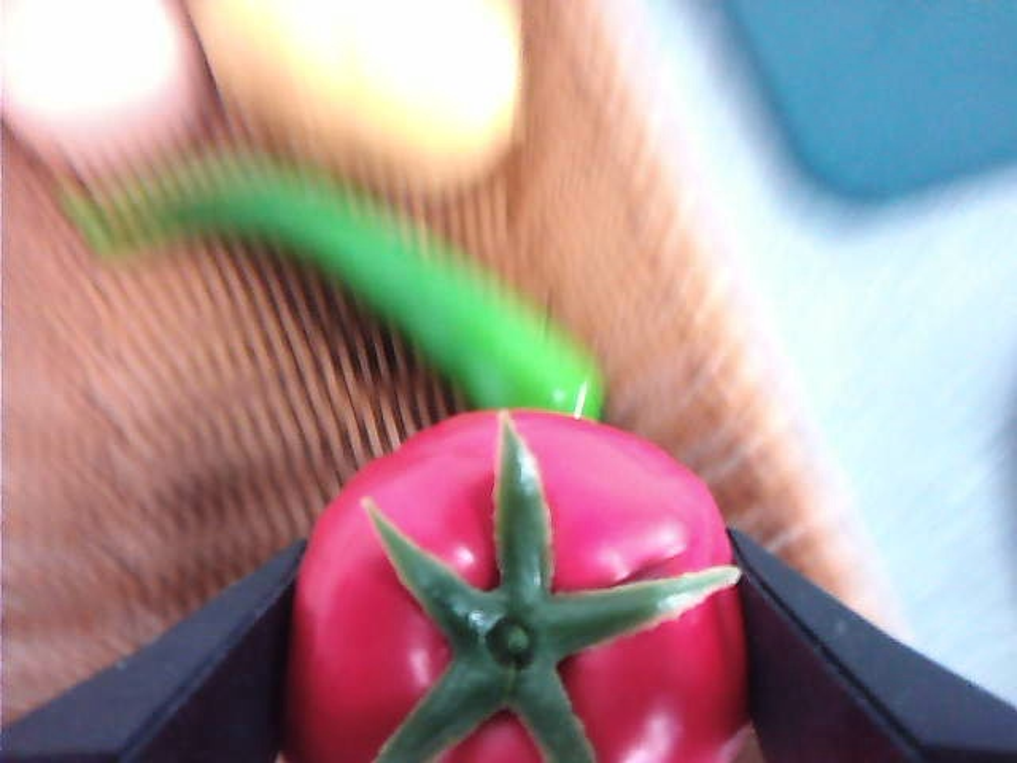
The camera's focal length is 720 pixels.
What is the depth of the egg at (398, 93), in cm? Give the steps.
Actual size ≈ 8.7 cm
Edge pixels: (223, 93), (518, 93)
Size in pixels = 518 - 223 = 295 px
Depth = focal length * actual size / size in pixels = 720 * 8.7 / 295 = 21.2 cm
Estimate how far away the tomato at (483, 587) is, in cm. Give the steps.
Actual size ≈ 6.1 cm
Edge pixels: (297, 587), (730, 587)
Size in pixels = 730 - 297 = 433 px
Depth = focal length * actual size / size in pixels = 720 * 6.1 / 433 = 10.1 cm
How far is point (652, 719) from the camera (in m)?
0.10
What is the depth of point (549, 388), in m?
0.19
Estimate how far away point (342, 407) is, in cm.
21.9
